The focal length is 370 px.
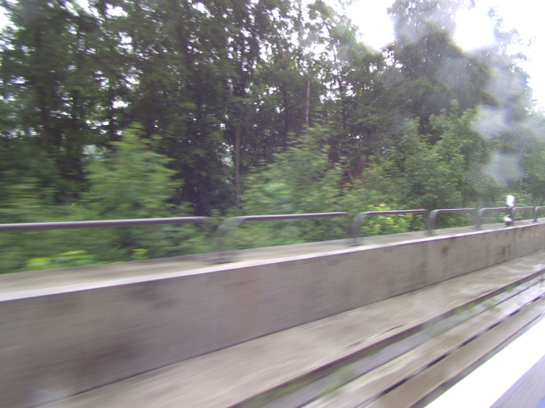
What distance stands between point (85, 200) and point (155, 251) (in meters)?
1.82

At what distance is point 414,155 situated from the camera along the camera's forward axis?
1497cm

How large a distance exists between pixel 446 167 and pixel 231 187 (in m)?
10.1

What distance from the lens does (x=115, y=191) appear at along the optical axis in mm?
8207

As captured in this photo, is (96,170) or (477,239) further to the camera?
(96,170)

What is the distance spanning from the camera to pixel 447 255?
5967mm

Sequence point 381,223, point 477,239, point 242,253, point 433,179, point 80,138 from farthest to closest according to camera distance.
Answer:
point 80,138 → point 433,179 → point 381,223 → point 242,253 → point 477,239

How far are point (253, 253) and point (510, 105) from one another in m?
34.5

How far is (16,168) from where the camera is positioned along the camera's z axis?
1342 centimetres

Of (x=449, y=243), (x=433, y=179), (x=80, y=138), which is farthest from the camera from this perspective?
(x=80, y=138)

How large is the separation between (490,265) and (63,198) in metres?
14.4

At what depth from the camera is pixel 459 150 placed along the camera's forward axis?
1586 cm

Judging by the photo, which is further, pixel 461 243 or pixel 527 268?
pixel 527 268

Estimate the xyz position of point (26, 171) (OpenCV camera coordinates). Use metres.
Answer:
(-9.04, -1.16, 13.58)

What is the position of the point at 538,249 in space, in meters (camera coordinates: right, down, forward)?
(6.83, 1.11, 9.50)

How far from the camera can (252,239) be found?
847cm

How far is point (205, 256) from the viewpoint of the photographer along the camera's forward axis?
9.61 metres

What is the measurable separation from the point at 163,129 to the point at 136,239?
9.93m

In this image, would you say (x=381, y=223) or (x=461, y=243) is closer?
(x=461, y=243)

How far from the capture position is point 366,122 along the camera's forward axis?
84.6 feet

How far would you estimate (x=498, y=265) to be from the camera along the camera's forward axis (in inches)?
286

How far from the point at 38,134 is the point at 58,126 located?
1.29m

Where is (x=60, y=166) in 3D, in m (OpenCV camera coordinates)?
(-8.87, -1.51, 15.41)
